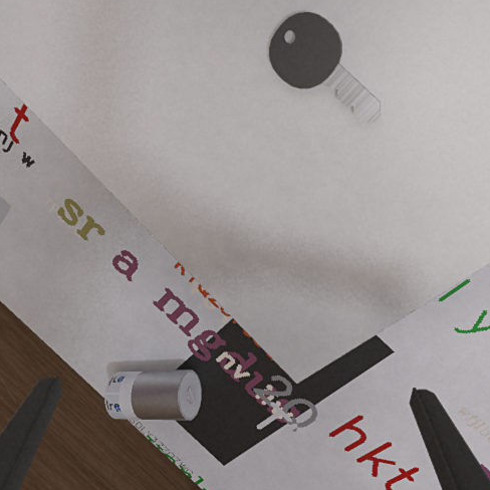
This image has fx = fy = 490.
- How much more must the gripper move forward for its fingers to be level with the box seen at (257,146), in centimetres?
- Around 7.2 centimetres to go.
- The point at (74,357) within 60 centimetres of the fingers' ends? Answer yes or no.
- Yes.
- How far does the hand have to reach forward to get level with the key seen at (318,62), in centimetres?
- 6.5 centimetres along the approach axis.
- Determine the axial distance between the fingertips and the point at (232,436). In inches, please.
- About 6.3 inches, forward only.
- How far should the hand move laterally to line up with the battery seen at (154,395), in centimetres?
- Probably 5.8 centimetres to the left.
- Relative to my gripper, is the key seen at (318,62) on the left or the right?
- I'd say right.
